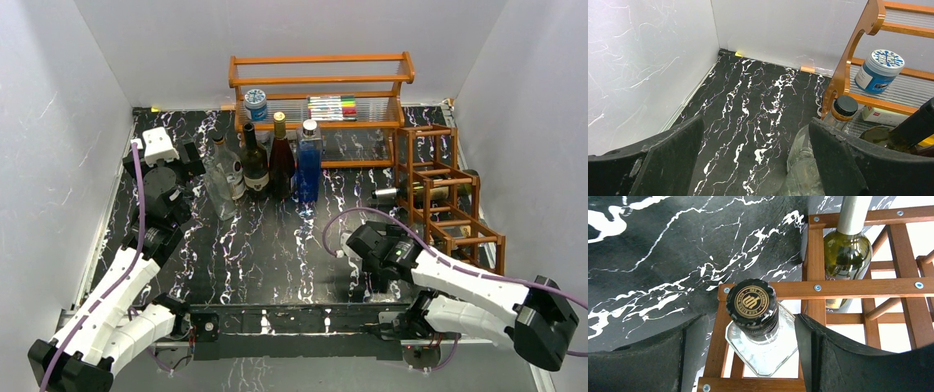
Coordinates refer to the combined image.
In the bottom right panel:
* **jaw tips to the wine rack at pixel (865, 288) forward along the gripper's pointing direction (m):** 0.045
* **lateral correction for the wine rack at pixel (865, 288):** right
